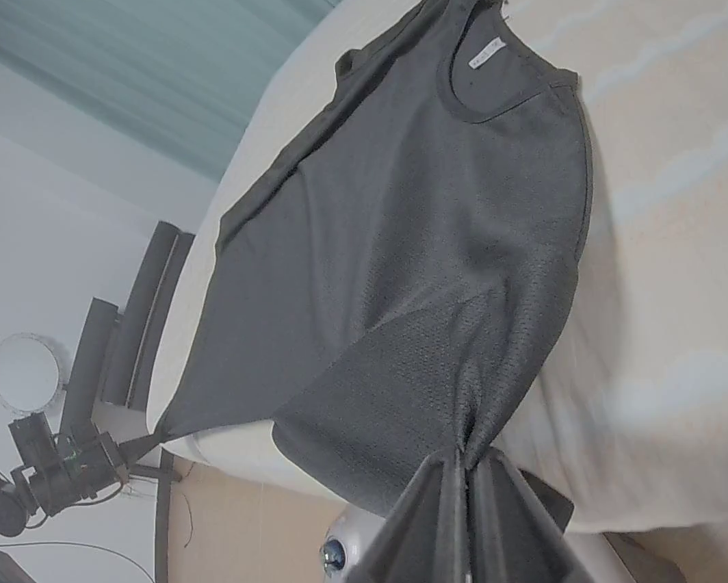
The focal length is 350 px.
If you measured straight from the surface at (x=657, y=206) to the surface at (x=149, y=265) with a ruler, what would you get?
I'd say 2.616 m.
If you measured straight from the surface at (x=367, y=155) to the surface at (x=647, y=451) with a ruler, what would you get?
I'd say 0.289 m.
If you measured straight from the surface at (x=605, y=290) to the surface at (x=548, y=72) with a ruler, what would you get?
I'd say 0.139 m.
